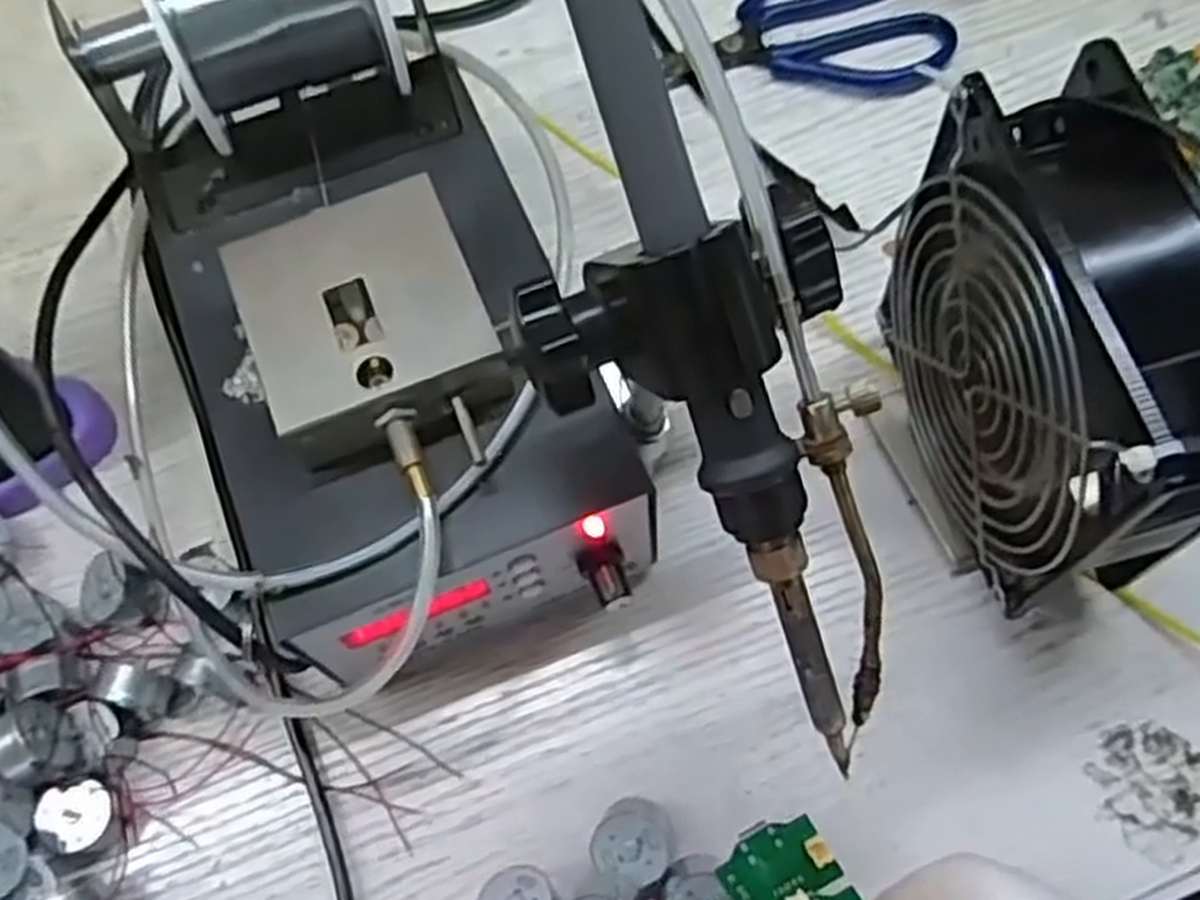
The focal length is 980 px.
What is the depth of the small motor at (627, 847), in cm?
30.1
